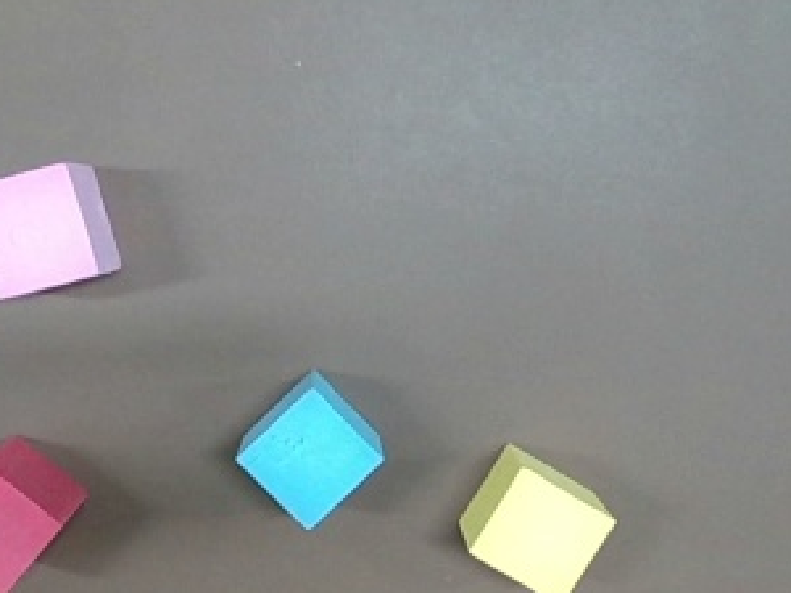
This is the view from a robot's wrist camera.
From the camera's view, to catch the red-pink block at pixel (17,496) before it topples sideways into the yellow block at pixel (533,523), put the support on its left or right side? right
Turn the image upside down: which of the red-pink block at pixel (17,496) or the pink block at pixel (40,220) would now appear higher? the red-pink block
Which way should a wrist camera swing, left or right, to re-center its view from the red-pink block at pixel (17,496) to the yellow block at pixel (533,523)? right
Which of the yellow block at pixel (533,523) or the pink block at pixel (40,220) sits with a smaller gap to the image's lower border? the yellow block
